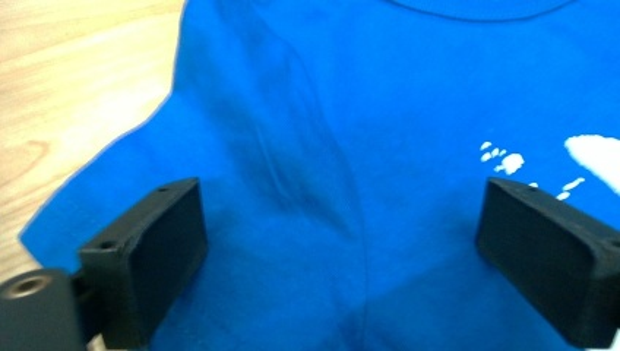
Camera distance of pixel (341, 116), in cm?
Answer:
About 11.0cm.
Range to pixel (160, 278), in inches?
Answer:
About 2.7in.
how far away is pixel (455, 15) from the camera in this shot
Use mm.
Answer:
About 138mm.
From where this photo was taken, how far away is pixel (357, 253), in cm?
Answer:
About 9.0cm.
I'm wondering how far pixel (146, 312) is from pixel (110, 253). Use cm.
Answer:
About 1.5cm.
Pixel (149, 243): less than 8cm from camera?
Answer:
Yes.
